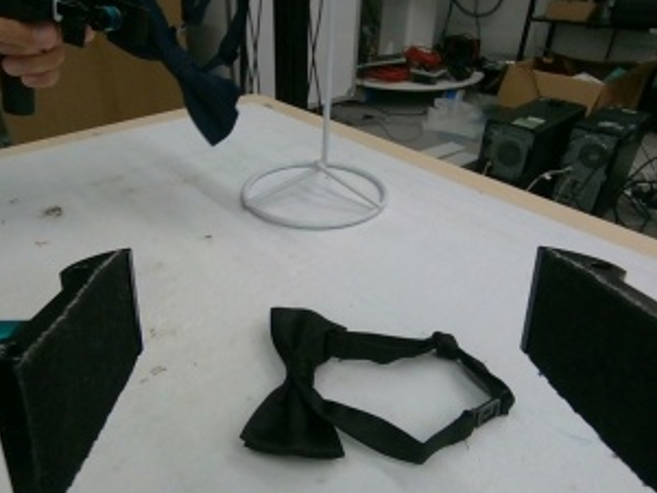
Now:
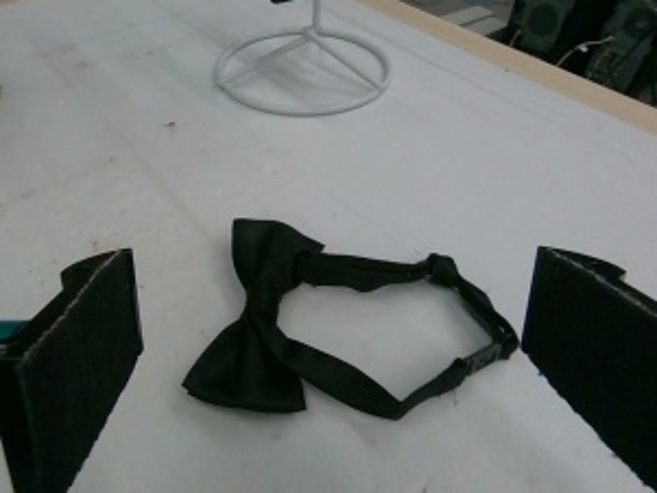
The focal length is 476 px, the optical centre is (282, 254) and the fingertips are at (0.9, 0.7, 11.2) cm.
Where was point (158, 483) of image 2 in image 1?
out of view
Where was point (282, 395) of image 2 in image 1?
[324, 443]
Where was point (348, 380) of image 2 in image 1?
[376, 429]
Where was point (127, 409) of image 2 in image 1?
[191, 460]
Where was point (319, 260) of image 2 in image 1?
[345, 336]
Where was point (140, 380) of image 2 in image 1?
[201, 438]
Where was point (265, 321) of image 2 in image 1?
[305, 384]
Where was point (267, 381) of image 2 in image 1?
[310, 432]
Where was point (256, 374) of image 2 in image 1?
[300, 426]
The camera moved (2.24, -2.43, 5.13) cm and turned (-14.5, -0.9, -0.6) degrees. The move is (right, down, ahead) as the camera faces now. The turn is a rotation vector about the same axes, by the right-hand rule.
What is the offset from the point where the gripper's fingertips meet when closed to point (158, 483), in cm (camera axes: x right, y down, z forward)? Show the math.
Same point in image 1: out of view, so can't triangulate
Depth by eye ≈ 17.2 cm
Right of the camera = (x - centre x) * depth / focal length = (158 - 282) * 17.2 / 476 = -4.5 cm
Down from the camera = (y - centre y) * depth / focal length = (483 - 254) * 17.2 / 476 = 8.3 cm
From the fingertips = (right, down, depth) - fingertips = (-4.5, 8.3, 17.2) - (0.9, 0.7, 11.2) = (-5.4, 7.6, 6.0) cm
Between the fingers? no
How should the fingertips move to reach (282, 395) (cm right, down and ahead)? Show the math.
Same point in image 1: (324, 443)
Lens distortion: small
Without the rotation = (324, 443) rotated by (14.5, 0.9, 0.6) degrees = (327, 314)
Disparity in y = 314 - 395 = -81 px
Pixels from centre = 314 - 254 = 60 px
Depth = (focal length * move down - pixels from centre * move ahead) / disparity = (476 * (-2.43) - 60 * 5.13) / (-81) = (-1156.68 - 307.8) / (-81) = -1464.48 / (-81) = 18.1 cm
Right of the camera = (x - centre x) * depth / focal length = (282 - 282) * 18.1 / 476 = 0.0 cm
Down from the camera = (y - centre y) * depth / focal length = (395 - 254) * 18.1 / 476 = 5.4 cm
From the fingertips = (right, down, depth) - fingertips = (0.0, 5.4, 18.1) - (0.9, 0.7, 11.2) = (-0.9, 4.7, 6.9) cm
Between the fingers? no
